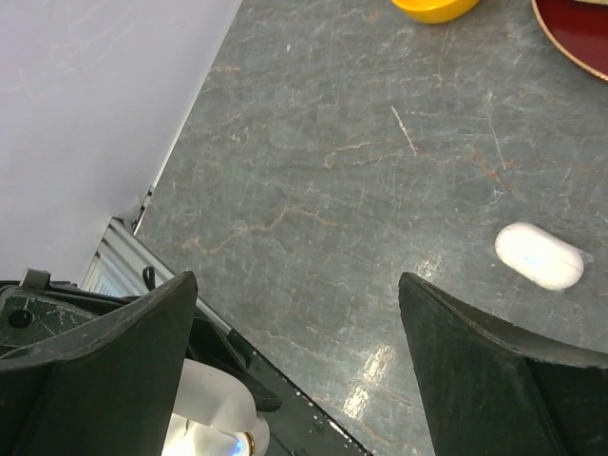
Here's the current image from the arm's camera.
[request] I need to know which is nearer the camera, the point at (x=403, y=61) or the point at (x=544, y=185).
[reply] The point at (x=544, y=185).
[request] Depth-wise, which is further back, the point at (x=310, y=27) or the point at (x=572, y=200)?
[reply] The point at (x=310, y=27).
[request] How far is the point at (x=465, y=165) from me, looking through this camera? Round it.
[reply] Roughly 0.37 m.
[request] Estimate depth: the point at (x=167, y=310). Round it.
[reply] Roughly 0.12 m.
[request] camera to the point at (x=553, y=266) distance pls
Round it.
[reply] Roughly 0.29 m.
[request] Quick check: how far is the point at (x=544, y=185) from the point at (x=403, y=61)? Round it.
[reply] Roughly 0.21 m.
